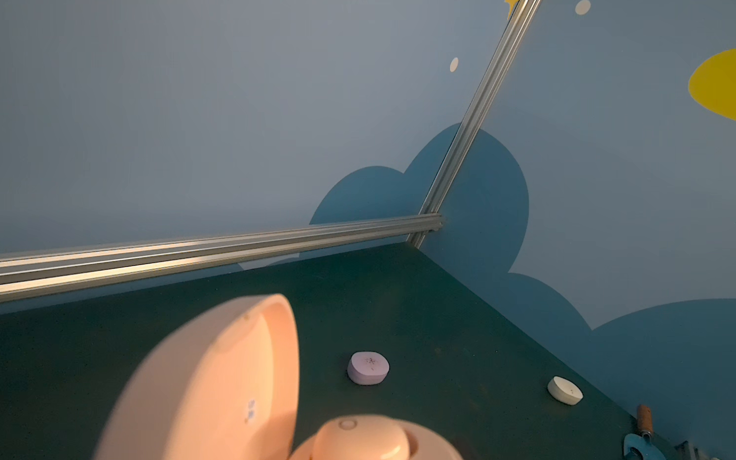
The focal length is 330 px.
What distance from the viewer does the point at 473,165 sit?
0.85 metres

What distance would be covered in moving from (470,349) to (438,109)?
1.537 feet

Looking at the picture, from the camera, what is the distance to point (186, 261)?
40.4 centimetres

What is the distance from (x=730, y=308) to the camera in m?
0.59

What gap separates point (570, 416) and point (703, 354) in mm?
295

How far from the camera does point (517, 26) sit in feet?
2.48

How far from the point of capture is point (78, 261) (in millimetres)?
328

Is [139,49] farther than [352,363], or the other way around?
[352,363]

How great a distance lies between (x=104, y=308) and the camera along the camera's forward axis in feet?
1.28

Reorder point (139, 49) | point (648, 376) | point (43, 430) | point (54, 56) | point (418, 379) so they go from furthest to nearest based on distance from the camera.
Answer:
point (648, 376) > point (418, 379) > point (139, 49) > point (54, 56) > point (43, 430)

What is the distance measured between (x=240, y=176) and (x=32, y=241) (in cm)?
22.9

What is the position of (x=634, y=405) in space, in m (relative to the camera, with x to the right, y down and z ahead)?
(0.574, 0.352, 0.677)

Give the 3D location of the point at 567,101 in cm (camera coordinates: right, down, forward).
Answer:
(41.4, -24.3, 72.2)

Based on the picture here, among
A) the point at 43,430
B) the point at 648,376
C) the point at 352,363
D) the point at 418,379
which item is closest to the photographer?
the point at 43,430

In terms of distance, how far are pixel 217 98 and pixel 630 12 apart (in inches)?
28.94

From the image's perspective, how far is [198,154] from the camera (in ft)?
1.39

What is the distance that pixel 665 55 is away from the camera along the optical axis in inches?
24.74

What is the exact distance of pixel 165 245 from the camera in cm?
39.1

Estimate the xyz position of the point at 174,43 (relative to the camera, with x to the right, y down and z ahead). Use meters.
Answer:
(-0.194, -0.173, 0.356)

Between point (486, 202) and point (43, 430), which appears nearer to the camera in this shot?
point (43, 430)

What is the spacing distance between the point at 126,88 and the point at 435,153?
0.63m

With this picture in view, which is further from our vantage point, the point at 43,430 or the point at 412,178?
the point at 412,178

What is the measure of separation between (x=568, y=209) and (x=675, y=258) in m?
0.20
